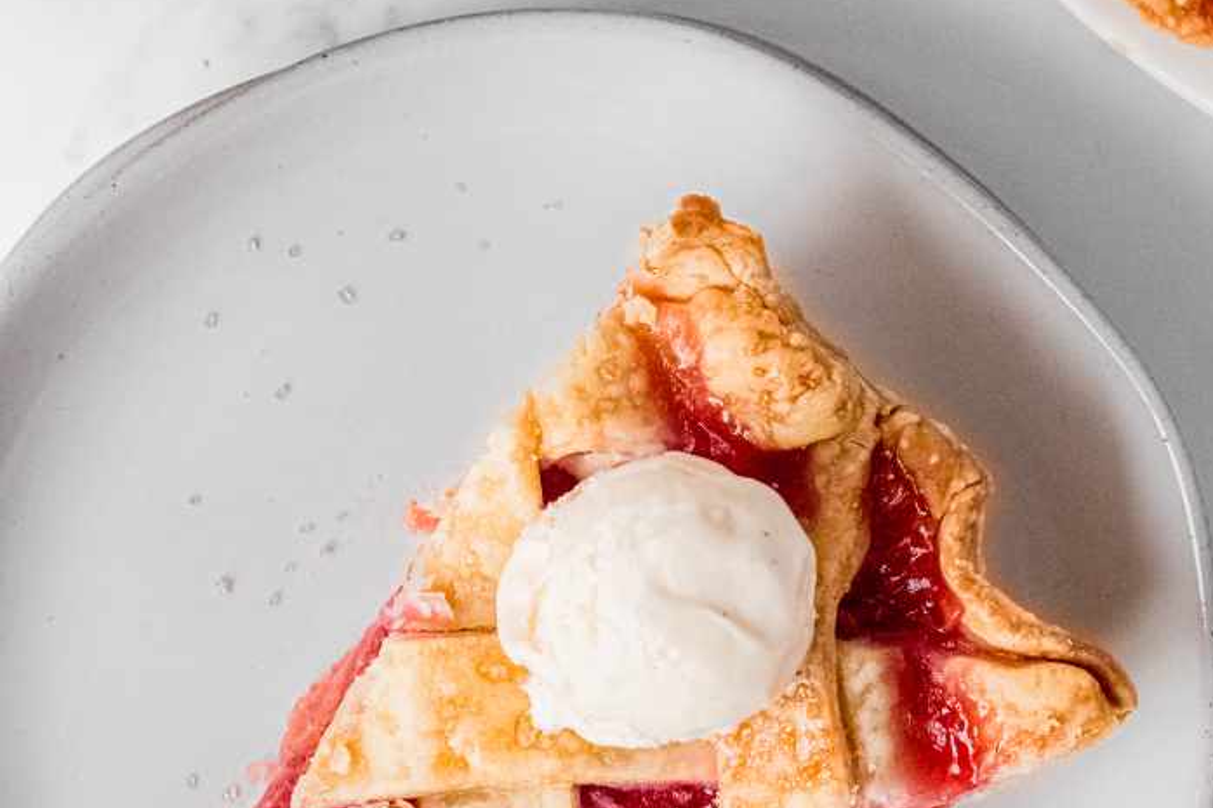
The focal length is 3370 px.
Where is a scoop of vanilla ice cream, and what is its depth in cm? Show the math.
Location: (657, 603)
Edge pixels: (511, 657), (807, 541)
Apparent size = sqrt((807 - 511)**2 + (657 - 541)**2) = 318 px
Actual size ~ 4.5 cm
Depth = focal length * actual size / apparent size = 3370 * 4.5 / 318 = 47.7 cm
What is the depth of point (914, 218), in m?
0.512
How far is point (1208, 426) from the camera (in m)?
0.533
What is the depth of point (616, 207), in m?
0.522
